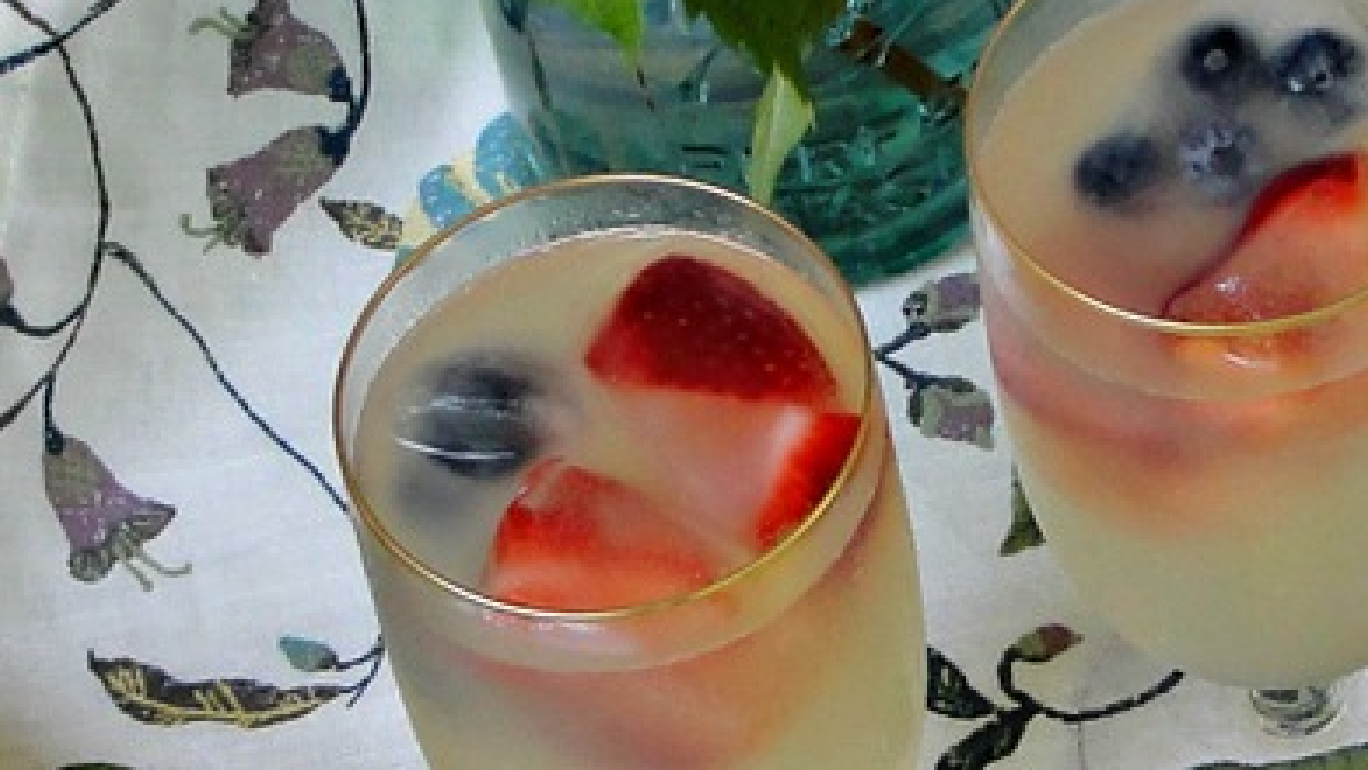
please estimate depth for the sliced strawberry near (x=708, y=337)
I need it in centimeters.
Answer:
Roughly 80.4cm from the viewpoint.
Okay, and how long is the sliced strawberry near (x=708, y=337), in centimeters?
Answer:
About 3.4cm.
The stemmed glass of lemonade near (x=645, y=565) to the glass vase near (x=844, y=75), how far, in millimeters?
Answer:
About 138mm apart.
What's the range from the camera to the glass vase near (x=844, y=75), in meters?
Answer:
About 0.898m from the camera.
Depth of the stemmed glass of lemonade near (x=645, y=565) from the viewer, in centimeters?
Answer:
Roughly 78.4cm from the viewpoint.
